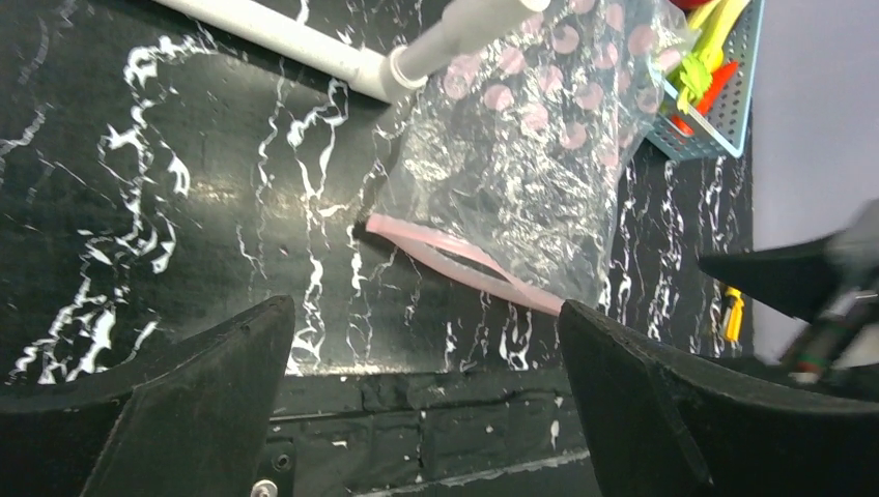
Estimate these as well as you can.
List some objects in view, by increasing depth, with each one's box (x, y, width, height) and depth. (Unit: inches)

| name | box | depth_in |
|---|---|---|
| white pipe | [154, 0, 396, 103] | 10.6 |
| clear plastic zip bag | [367, 0, 329, 314] | 16.2 |
| blue-gray plastic basket | [647, 0, 117, 160] | 22.5 |
| orange toy carrot | [672, 60, 67, 77] | 23.1 |

